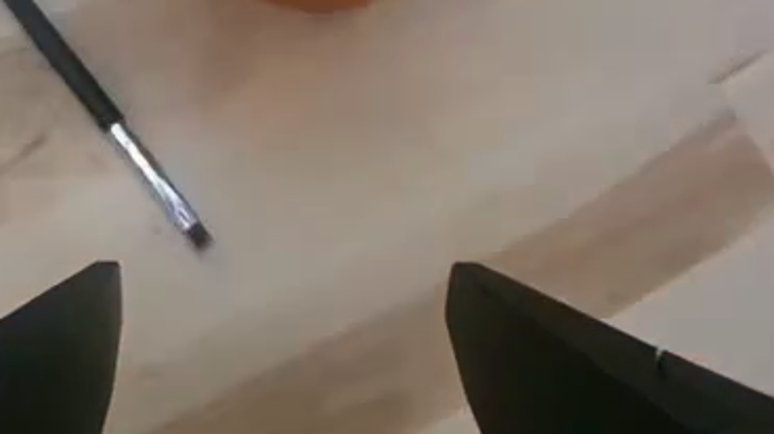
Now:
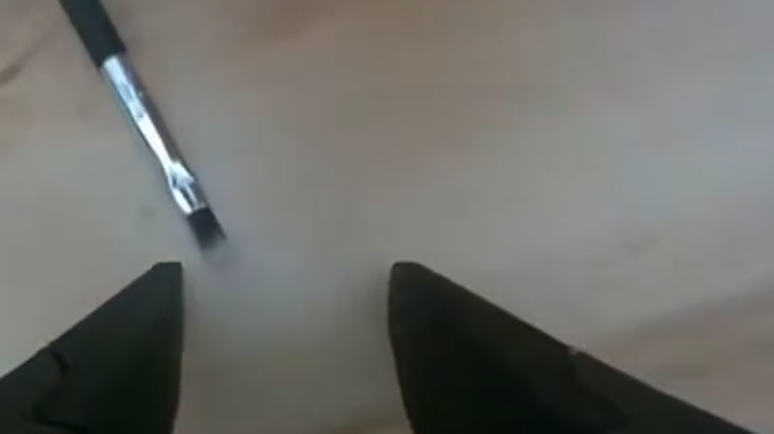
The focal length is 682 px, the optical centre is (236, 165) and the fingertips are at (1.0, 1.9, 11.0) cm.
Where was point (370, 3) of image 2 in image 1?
[288, 62]
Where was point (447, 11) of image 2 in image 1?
[344, 62]
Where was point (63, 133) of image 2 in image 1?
[86, 182]
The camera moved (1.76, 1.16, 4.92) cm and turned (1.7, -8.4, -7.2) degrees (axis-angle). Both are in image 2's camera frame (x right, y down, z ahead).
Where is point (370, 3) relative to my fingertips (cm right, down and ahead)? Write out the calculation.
Same point in image 1: (288, 62)
Lens distortion: small
Without the rotation = (288, 62) rotated by (-1.7, 8.4, 7.2) degrees = (401, 94)
Parallax in y = 94 - 3 = 91 px
Pixels from centre = 94 - 165 = -71 px
Depth = (focal length · move down - pixels from centre · move ahead) / parallax = (682 · 1.16 - (-71) · 4.92) / 91 = (791.12 - (-349.32)) / 91 = 1140.44 / 91 = 12.5 cm
Right of the camera = (x - centre x) · depth / focal length = (370 - 236) · 12.5 / 682 = 2.5 cm
Down from the camera = (y - centre y) · depth / focal length = (3 - 165) · 12.5 / 682 = -3.0 cm
From the fingertips = (right, down, depth) - fingertips = (2.5, -3.0, 12.5) - (1.0, 1.9, 11.0) = (1.5, -4.9, 1.5) cm
Would closing now pinch that exact spot? no
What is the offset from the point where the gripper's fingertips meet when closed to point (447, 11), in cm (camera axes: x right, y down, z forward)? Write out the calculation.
Same point in image 1: (344, 62)
Lens distortion: small
Without the rotation = (344, 62) rotated by (-1.7, 8.4, 7.2) degrees = (460, 100)
Parallax in y = 100 - 11 = 89 px
Pixels from centre = 100 - 165 = -65 px
Depth = (focal length · move down - pixels from centre · move ahead) / parallax = (682 · 1.16 - (-65) · 4.92) / 89 = (791.12 - (-319.8)) / 89 = 1110.92 / 89 = 12.5 cm
Right of the camera = (x - centre x) · depth / focal length = (447 - 236) · 12.5 / 682 = 3.9 cm
Down from the camera = (y - centre y) · depth / focal length = (11 - 165) · 12.5 / 682 = -2.8 cm
From the fingertips = (right, down, depth) - fingertips = (3.9, -2.8, 12.5) - (1.0, 1.9, 11.0) = (2.9, -4.7, 1.5) cm
Would closing now pinch that exact spot? no
